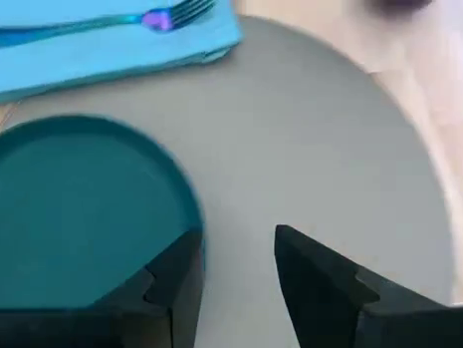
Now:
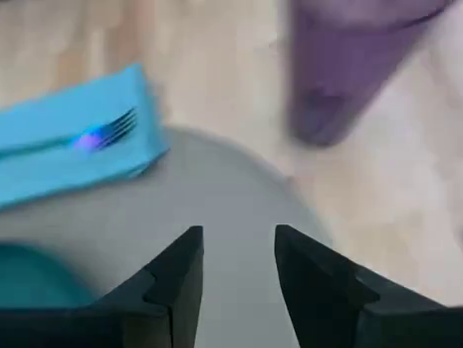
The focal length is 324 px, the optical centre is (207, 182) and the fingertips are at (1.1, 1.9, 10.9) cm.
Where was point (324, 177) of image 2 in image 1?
[412, 68]
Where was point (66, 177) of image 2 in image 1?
[131, 58]
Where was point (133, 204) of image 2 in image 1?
[207, 95]
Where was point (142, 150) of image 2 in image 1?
[224, 30]
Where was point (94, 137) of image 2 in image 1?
[159, 17]
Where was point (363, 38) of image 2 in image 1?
out of view
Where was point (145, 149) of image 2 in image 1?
[228, 29]
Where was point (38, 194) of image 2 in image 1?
[97, 76]
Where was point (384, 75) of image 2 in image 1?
out of view
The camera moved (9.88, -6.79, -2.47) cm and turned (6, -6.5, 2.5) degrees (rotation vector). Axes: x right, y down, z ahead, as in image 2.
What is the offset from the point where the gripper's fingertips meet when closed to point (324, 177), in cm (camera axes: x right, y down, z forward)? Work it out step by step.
In image 1: (412, 68)
Lens distortion: small
Without the rotation = (412, 68) rotated by (-6, 6.5, -2.5) degrees = (455, 87)
Shift in x = 455 - 324 = 131 px
Pixels from centre = 455 - 207 = 248 px
Depth = (focal length * move right - pixels from centre * move ahead) / shift = (324 * 9.88 - 248 * (-2.47)) / 131 = (3201.12 - (-612.56)) / 131 = 3813.68 / 131 = 29.1 cm
Right of the camera = (x - centre x) * depth / focal length = (324 - 207) * 29.1 / 324 = 10.5 cm
Down from the camera = (y - centre y) * depth / focal length = (177 - 182) * 29.1 / 324 = -0.4 cm
Offset = (right, down, depth) - fingertips = (10.5, -0.4, 29.1) - (1.1, 1.9, 10.9) = (9.4, -2.3, 18.2) cm
Would the fingertips close on that exact spot? no
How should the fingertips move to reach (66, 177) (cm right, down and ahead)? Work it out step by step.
In image 1: (131, 58)
Lens distortion: small
Without the rotation = (131, 58) rotated by (-6, 6.5, -2.5) degrees = (166, 100)
Shift in x = 166 - 66 = 100 px
Pixels from centre = 166 - 207 = -41 px
Depth = (focal length * move right - pixels from centre * move ahead) / shift = (324 * 9.88 - (-41) * (-2.47)) / 100 = (3201.12 - 101.27) / 100 = 3099.85 / 100 = 31.0 cm
Right of the camera = (x - centre x) * depth / focal length = (66 - 207) * 31.0 / 324 = -13.5 cm
Down from the camera = (y - centre y) * depth / focal length = (177 - 182) * 31.0 / 324 = -0.5 cm
Offset = (right, down, depth) - fingertips = (-13.5, -0.5, 31.0) - (1.1, 1.9, 10.9) = (-14.6, -2.4, 20.1) cm
Would the fingertips close on that exact spot? no
